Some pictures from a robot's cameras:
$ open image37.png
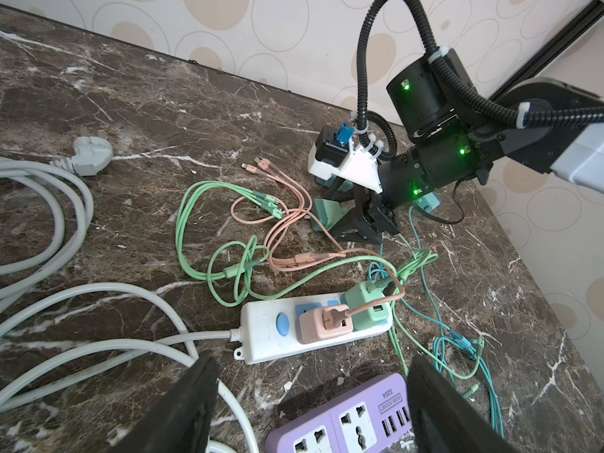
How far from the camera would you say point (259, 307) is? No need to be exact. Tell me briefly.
Estimated at 0.26 m.
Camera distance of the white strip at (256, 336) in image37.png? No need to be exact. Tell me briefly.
Roughly 0.24 m from the viewpoint.
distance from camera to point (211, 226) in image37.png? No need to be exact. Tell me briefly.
Its depth is about 0.31 m.
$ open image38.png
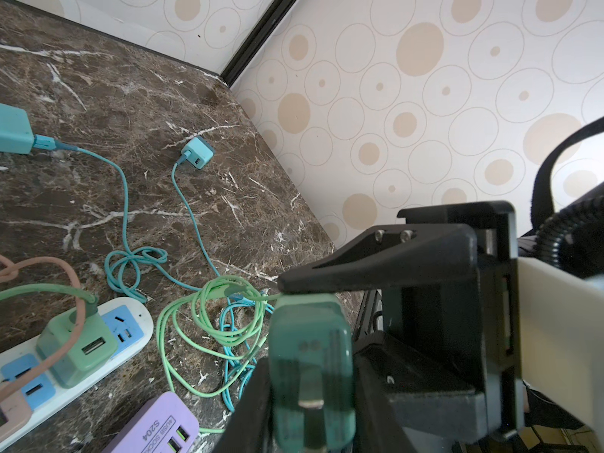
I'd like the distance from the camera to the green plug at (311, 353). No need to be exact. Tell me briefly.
0.08 m.
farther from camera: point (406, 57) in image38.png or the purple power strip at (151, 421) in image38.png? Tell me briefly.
Point (406, 57) in image38.png is further away.
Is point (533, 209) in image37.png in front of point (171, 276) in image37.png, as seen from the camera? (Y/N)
N.
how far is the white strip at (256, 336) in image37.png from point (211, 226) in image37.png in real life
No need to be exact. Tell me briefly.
About 0.14 m apart.
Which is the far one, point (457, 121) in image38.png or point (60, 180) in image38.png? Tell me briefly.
Point (457, 121) in image38.png, I'd say.
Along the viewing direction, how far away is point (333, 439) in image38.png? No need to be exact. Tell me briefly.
Approximately 0.08 m.
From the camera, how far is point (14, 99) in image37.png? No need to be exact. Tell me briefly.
That's 0.28 m.
